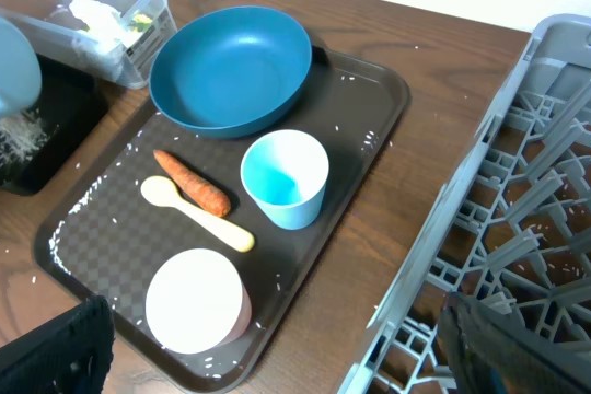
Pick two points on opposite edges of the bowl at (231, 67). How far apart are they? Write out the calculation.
Actual span ≈ 19.3 cm
Edges: (151, 72), (308, 72)
Apparent span = 308 - 151 = 157 px
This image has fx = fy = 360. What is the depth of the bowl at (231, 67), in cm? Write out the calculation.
Distance from the camera = focal length × actual span / apparent span = 360 × 19.3 / 157 = 44.3 cm
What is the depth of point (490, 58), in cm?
42.4
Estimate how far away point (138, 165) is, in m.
0.438
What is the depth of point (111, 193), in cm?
42.7
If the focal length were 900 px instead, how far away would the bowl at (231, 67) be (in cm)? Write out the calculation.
Distance from the camera = focal length × actual span / apparent span = 900 × 19.3 / 157 = 110.6 cm
